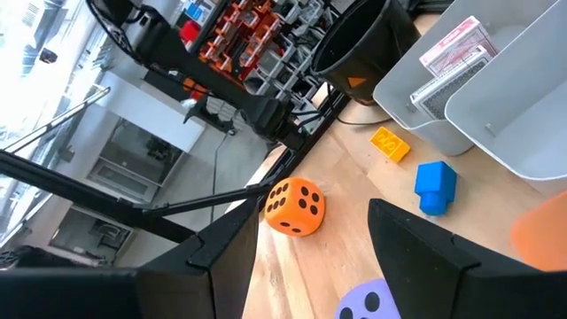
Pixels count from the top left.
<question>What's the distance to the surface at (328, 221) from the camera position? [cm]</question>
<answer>48.7cm</answer>
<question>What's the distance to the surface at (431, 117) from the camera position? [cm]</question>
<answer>36.5cm</answer>
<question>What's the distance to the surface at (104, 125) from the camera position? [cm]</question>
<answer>466.1cm</answer>
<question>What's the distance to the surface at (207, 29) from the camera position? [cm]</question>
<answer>211.8cm</answer>
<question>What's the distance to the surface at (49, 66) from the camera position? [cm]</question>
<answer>354.0cm</answer>
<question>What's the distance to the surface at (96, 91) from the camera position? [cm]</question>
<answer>453.6cm</answer>
